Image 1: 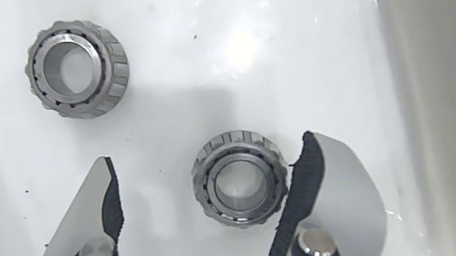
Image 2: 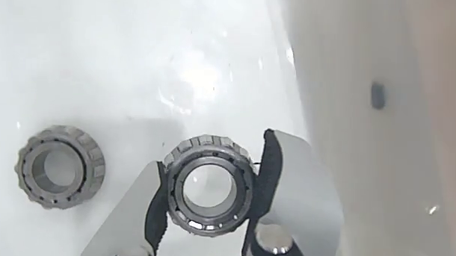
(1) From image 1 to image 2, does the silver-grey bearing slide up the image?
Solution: No.
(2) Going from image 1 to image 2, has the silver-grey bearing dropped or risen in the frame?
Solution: Dropped.
